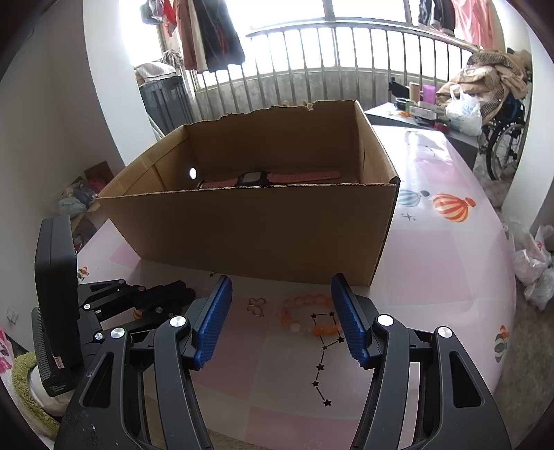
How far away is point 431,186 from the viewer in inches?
10.29

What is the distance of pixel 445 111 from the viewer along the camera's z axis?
2.003 feet

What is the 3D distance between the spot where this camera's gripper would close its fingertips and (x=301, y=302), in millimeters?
59

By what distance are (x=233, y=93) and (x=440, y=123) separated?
184.1 centimetres

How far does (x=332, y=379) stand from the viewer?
12.5cm

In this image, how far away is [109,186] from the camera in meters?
0.193

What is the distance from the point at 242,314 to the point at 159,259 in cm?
13.5

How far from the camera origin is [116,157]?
2.617ft

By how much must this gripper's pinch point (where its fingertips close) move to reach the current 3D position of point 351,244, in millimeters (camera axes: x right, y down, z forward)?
(45, -26, 10)

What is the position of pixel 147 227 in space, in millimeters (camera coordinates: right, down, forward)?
(-135, -1, 181)

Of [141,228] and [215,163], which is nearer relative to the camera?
[141,228]

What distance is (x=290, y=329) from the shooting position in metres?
0.162

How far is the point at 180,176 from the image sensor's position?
0.325m

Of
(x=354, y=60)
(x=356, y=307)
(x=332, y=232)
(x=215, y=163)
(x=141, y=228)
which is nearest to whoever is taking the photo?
(x=356, y=307)

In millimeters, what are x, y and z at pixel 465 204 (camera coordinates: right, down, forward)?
(266, -35, 224)

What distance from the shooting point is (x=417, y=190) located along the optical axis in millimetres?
260

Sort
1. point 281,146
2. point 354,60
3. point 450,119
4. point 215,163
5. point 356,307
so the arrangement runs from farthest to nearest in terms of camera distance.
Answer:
point 354,60 → point 450,119 → point 215,163 → point 281,146 → point 356,307

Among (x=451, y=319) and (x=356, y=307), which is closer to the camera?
(x=356, y=307)

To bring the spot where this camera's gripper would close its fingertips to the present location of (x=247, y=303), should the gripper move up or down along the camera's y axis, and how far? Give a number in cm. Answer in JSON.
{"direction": "down", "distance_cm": 3.3}

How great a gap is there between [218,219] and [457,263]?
0.779 feet

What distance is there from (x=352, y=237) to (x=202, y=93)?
235.3 centimetres

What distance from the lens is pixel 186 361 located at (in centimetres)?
5.9

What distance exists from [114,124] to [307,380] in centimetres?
119.6

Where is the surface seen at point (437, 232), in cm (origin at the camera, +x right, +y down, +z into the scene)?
(18.2, 0.5, 20.2)

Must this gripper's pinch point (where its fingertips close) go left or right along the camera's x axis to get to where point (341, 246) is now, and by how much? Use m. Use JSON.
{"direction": "right", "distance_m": 0.039}

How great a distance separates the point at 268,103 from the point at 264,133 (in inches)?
71.22

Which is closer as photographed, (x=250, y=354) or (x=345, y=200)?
(x=345, y=200)
